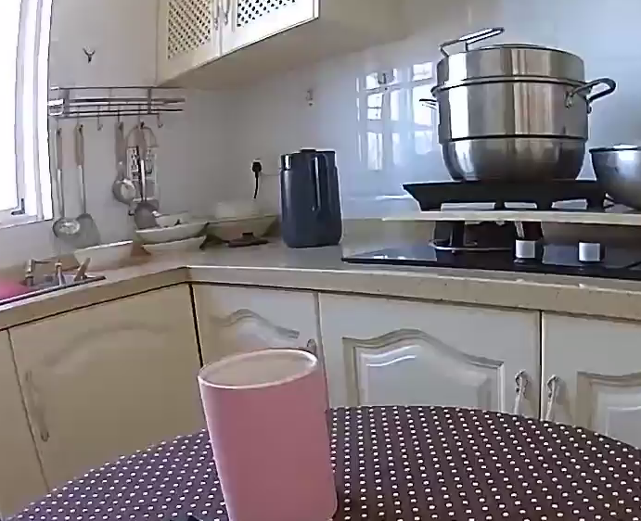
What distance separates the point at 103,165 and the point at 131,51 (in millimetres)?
383

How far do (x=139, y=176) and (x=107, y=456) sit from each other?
94.4 cm

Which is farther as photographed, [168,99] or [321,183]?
[168,99]

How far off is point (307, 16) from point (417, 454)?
111.7cm

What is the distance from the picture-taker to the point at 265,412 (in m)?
0.340

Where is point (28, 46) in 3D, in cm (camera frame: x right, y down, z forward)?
(-93.8, -68.6, 154.1)

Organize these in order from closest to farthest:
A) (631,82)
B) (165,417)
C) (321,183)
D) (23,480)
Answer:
(23,480), (631,82), (165,417), (321,183)

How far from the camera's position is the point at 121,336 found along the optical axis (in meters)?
1.146

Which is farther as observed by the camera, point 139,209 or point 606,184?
point 139,209

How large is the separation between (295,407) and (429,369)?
1.716ft

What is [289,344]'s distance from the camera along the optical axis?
3.468ft

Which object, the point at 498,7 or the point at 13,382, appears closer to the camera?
the point at 13,382

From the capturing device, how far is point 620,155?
29.76 inches

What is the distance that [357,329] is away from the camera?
0.928 m

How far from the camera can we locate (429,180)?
1.490 metres

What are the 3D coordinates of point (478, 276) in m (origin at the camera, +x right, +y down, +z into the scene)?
(0.214, 0.020, 0.761)

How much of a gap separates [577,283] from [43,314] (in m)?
0.938

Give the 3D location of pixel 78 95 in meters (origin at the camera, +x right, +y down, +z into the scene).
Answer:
(-0.760, -0.522, 1.610)

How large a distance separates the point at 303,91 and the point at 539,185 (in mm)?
1051

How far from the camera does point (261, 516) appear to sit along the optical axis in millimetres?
351

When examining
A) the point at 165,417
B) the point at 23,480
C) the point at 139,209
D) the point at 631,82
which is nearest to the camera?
the point at 23,480

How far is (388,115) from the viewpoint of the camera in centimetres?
156.0

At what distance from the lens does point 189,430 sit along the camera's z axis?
1256 millimetres
